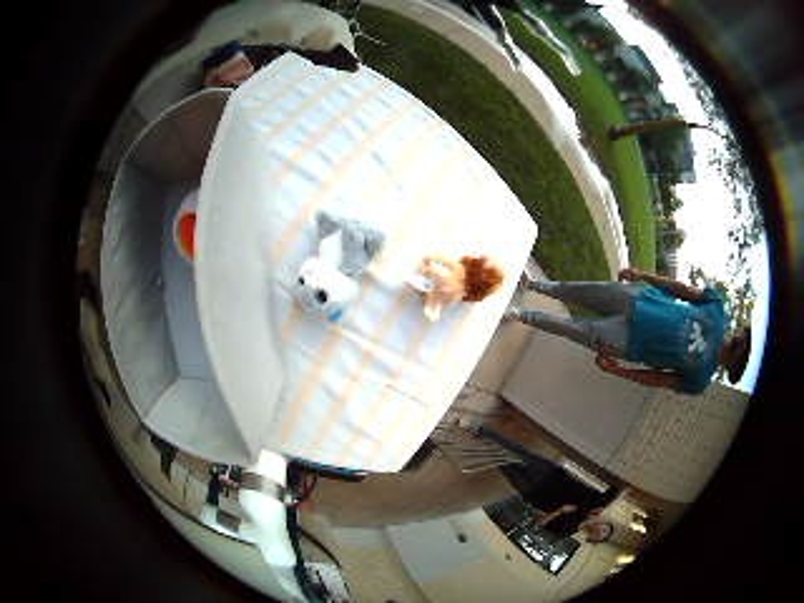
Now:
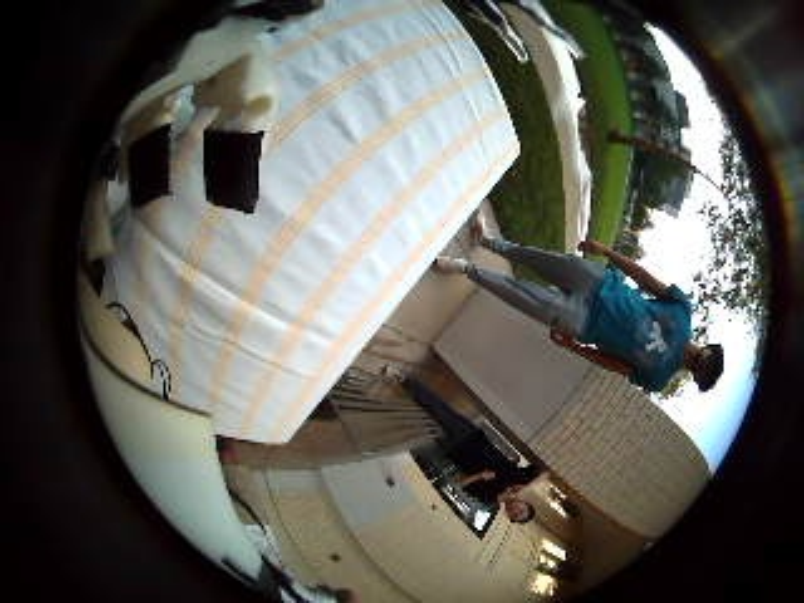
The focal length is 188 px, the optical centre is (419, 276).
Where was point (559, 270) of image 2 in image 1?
[598, 296]
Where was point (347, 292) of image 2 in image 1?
[457, 346]
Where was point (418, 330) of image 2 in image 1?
[485, 380]
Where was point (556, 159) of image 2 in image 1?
[572, 184]
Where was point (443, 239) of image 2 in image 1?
[502, 304]
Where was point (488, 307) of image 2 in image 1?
[547, 346]
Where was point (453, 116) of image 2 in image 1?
[494, 233]
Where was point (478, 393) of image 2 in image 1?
[552, 429]
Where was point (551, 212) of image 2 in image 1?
[584, 236]
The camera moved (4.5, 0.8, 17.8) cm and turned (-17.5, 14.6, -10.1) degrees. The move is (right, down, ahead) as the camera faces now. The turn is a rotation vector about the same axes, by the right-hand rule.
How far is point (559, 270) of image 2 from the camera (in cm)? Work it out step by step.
Same point in image 1: (598, 296)
Lens distortion: too large to triangulate
Estimated depth: about 86.5 cm
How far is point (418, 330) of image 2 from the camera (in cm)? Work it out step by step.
Same point in image 1: (485, 380)
Lens distortion: too large to triangulate
Estimated depth: about 150.0 cm
